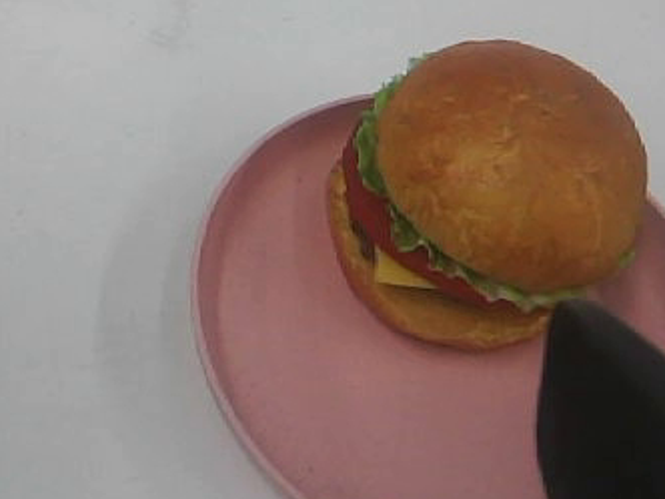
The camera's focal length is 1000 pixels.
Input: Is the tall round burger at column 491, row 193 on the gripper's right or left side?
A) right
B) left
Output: A
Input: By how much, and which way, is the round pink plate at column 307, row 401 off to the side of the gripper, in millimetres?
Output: Right by 18 millimetres.
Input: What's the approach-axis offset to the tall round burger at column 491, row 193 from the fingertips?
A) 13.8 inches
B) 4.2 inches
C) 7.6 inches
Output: C
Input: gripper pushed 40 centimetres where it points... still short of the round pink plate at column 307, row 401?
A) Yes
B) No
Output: B
